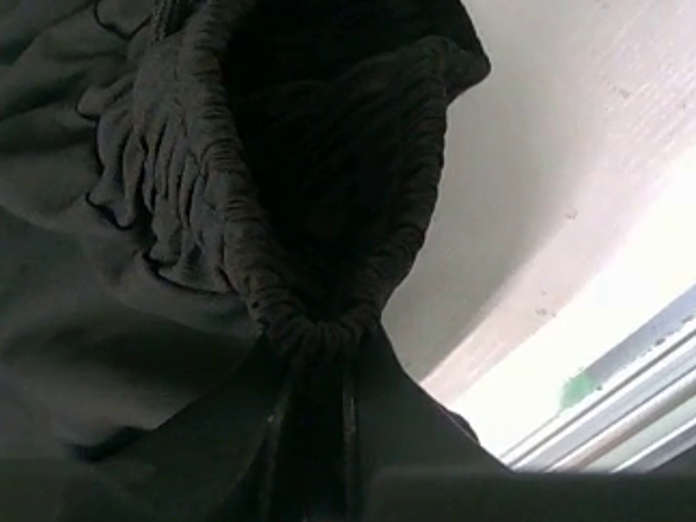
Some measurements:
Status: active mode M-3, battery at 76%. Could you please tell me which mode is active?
Mode M-3.
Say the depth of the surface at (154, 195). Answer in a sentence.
The distance between the camera and the surface at (154, 195) comes out to 20.6 cm.
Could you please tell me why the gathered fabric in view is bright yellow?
It isn't yellow; it's black or very dark.
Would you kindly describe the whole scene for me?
A dark garment with a gathered, stretchy-looking opening fills the left and middle of the view, with dark gripper parts at the bottom edge. Behind it on the right is a pale surface, brightly lit in places. Some light, parallel strips run diagonally in the lower right corner.
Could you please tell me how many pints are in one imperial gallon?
Eight pints.
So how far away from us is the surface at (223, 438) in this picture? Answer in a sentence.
As far as I can tell, the surface at (223, 438) is 8.6 cm from the camera.
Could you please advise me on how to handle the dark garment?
Grip the gathered edge gently but firmly, and avoid pulling hard so the fabric isn't overstretched.
